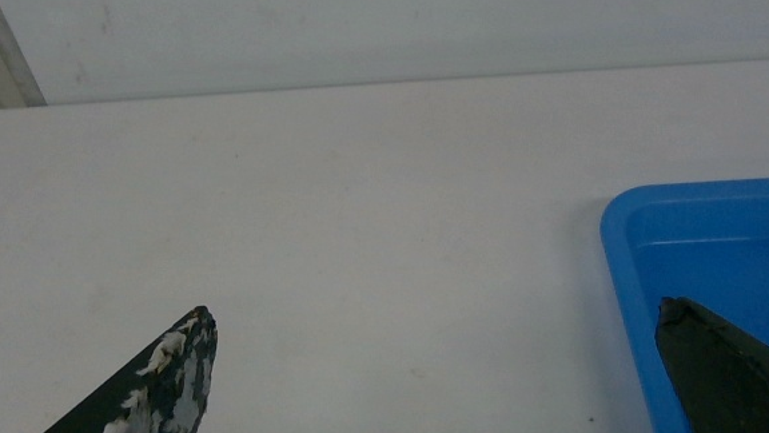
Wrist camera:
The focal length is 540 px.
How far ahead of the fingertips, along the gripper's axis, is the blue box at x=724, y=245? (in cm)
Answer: Looking down the gripper's axis, the fingertips are behind the blue box at x=724, y=245 by 18.3 cm.
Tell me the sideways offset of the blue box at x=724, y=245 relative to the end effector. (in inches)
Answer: Relative to the jaws, the side-to-side position of the blue box at x=724, y=245 is 7.4 in right.
